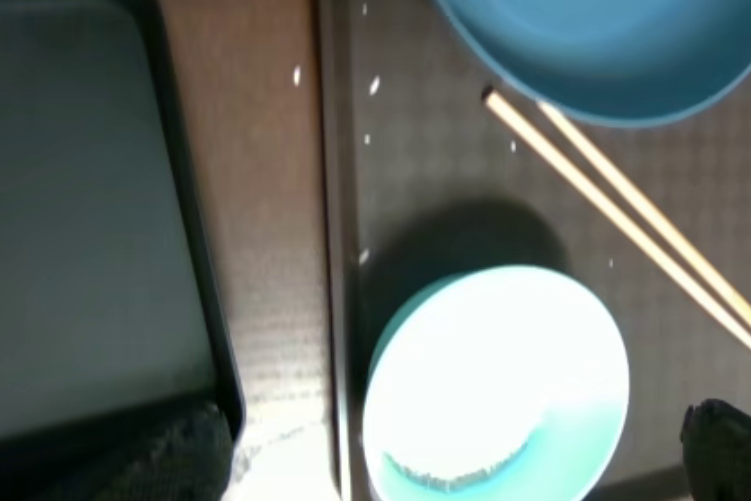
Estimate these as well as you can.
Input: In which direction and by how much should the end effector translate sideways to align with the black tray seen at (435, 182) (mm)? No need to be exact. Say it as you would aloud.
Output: Eight millimetres to the left
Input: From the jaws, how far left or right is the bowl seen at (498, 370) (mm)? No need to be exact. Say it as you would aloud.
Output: Twenty-two millimetres to the right
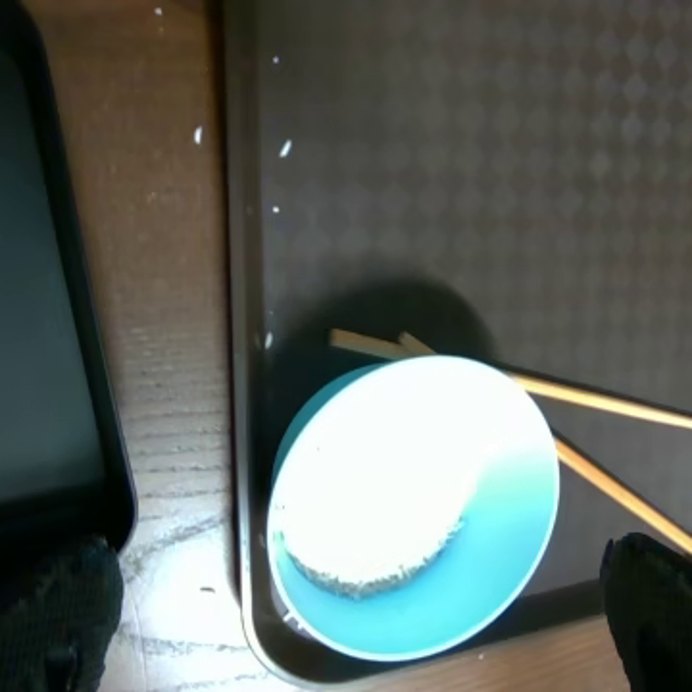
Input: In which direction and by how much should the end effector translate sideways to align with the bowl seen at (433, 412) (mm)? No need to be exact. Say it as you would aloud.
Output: Thirty-three millimetres to the right
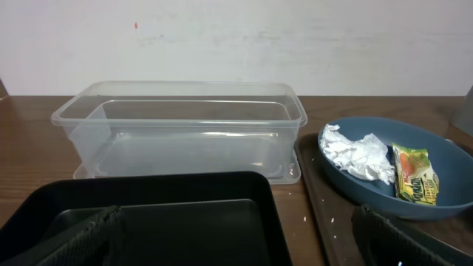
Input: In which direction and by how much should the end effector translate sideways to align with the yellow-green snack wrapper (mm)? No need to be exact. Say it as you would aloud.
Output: Two hundred forty-three millimetres to the right
